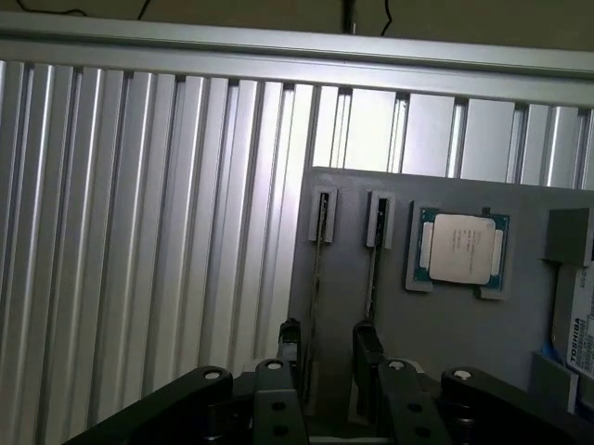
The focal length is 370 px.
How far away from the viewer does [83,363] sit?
0.265 meters

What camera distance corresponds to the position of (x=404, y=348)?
0.240 meters

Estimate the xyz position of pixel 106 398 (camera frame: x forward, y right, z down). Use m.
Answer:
(0.263, -0.138, 0.125)

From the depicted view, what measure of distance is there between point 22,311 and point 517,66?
391mm

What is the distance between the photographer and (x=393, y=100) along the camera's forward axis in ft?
0.813

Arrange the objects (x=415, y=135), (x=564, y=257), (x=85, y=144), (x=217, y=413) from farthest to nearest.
(x=85, y=144) → (x=415, y=135) → (x=564, y=257) → (x=217, y=413)

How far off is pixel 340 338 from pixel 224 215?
11.7 centimetres

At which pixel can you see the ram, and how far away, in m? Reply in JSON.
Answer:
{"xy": [316, 278], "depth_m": 0.242}

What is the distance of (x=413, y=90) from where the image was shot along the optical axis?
0.247 m

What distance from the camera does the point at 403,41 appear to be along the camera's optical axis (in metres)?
0.245

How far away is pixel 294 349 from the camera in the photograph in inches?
4.95

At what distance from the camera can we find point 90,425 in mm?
265

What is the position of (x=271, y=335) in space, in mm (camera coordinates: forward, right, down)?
(254, -17, 75)

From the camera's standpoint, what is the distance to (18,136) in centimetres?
27.3

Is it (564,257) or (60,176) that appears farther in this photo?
(60,176)

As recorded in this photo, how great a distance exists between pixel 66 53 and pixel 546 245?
363mm

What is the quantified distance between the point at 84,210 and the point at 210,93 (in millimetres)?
126

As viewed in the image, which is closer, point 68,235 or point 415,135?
point 415,135
